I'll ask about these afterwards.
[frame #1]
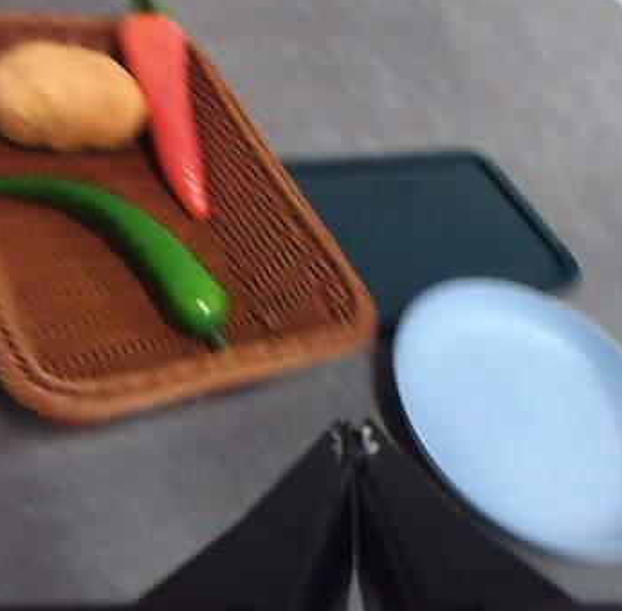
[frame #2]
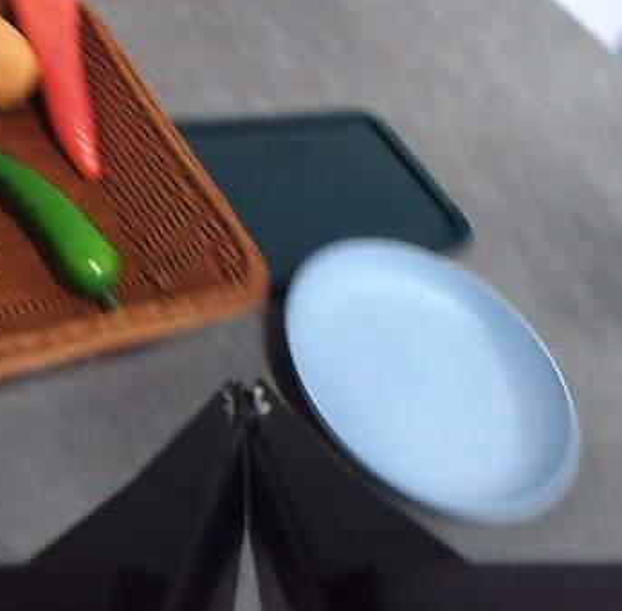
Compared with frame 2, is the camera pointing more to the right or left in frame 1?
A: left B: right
A
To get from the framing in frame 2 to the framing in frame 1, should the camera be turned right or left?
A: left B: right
A
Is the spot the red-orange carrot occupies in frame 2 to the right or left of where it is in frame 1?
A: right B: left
B
